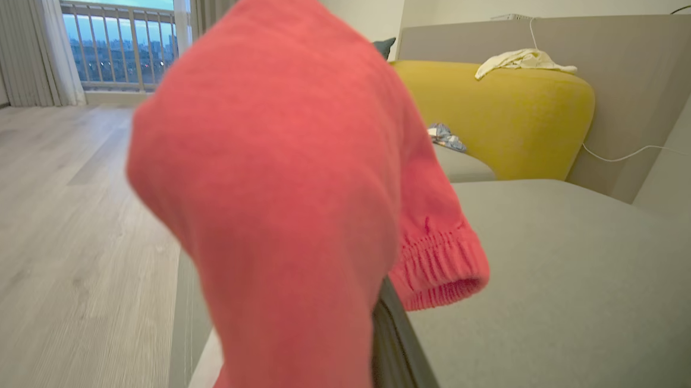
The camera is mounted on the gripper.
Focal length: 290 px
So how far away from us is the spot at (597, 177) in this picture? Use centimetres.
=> 106.7
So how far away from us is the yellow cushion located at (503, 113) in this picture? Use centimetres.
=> 108.5
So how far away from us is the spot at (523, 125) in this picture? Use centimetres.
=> 103.8
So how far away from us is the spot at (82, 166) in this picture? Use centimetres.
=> 147.2
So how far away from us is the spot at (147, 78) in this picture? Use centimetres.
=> 322.5
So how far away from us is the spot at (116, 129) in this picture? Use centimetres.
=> 215.1
